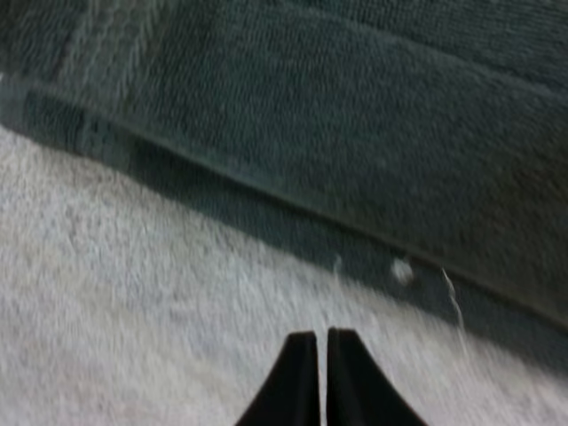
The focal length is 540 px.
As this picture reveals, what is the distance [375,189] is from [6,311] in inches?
7.99

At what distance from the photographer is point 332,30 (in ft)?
0.635

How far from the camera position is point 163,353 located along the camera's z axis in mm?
249

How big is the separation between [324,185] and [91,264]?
123mm

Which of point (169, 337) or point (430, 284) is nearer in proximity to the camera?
point (430, 284)

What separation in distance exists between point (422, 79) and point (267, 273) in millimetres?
96

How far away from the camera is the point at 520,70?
6.87 inches

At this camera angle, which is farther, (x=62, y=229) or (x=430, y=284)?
(x=62, y=229)

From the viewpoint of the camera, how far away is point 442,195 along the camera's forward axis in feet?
0.619

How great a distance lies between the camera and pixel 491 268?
0.187 m

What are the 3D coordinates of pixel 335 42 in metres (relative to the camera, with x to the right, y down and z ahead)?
(0.016, -0.064, 0.194)

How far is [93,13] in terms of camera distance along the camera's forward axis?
0.747 ft

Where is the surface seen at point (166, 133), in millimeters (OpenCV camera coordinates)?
(-51, -36, 223)

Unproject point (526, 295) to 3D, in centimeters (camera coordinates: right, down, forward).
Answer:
(8.0, 2.5, 18.5)

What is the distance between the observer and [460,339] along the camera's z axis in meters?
0.197

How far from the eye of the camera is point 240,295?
0.228 metres

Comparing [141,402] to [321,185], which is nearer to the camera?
[321,185]

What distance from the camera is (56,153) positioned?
0.251 metres

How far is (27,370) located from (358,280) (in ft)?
0.606

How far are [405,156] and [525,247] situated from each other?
0.165ft
